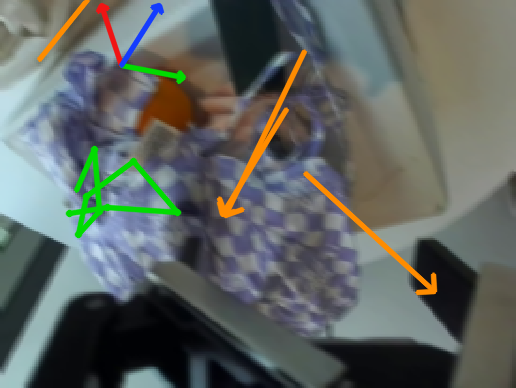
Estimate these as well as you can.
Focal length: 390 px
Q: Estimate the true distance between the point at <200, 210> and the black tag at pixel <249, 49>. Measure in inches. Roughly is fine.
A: 5
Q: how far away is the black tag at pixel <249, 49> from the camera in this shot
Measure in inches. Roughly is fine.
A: 10
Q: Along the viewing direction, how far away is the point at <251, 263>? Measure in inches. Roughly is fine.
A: 11
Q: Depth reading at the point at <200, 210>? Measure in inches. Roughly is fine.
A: 11
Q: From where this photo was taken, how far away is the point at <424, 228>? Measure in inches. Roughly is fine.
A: 24
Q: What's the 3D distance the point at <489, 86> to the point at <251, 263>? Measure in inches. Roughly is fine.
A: 13
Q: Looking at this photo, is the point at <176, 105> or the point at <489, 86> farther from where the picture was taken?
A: point at <489, 86>
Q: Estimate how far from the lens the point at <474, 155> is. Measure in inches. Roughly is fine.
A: 20
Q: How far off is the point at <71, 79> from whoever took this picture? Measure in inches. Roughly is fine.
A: 10
